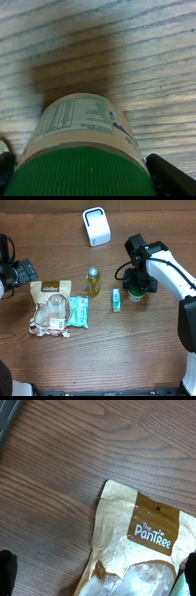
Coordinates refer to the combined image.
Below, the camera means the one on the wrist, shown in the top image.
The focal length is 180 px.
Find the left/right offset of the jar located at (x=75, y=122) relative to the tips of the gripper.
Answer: 4 mm to the left, roughly.
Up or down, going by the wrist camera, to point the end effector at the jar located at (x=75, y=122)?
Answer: Up, toward the jar located at (x=75, y=122).
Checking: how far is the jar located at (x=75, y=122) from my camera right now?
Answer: Roughly 82 mm.
